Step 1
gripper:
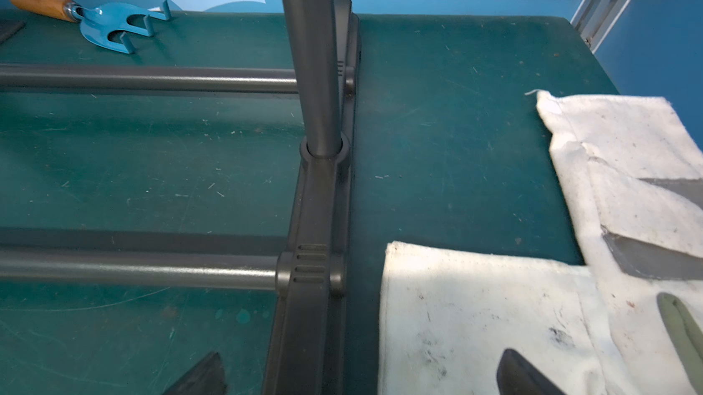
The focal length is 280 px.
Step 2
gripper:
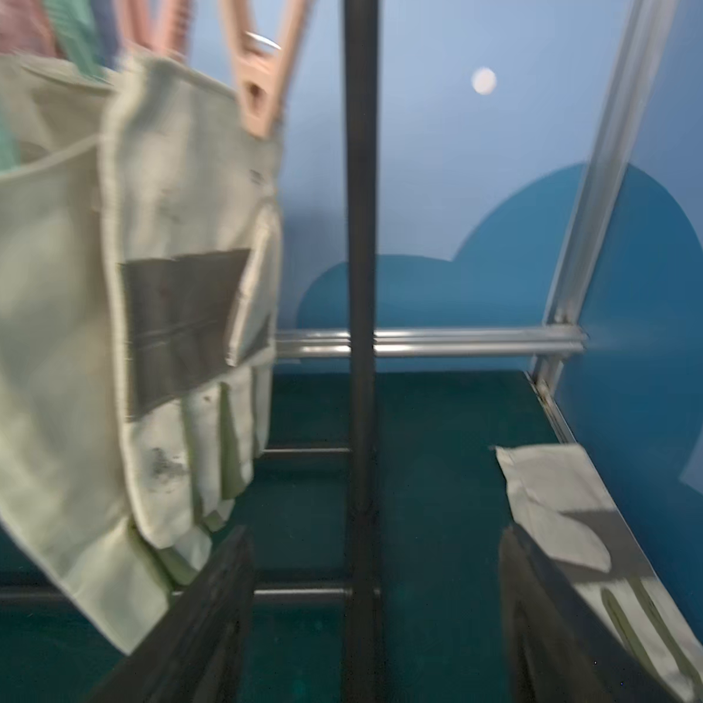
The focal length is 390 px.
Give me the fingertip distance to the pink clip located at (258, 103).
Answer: Around 17.1 centimeters.
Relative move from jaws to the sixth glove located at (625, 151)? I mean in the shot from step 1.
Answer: 21.9 centimeters right; 2.7 centimeters up; 16.3 centimeters forward.
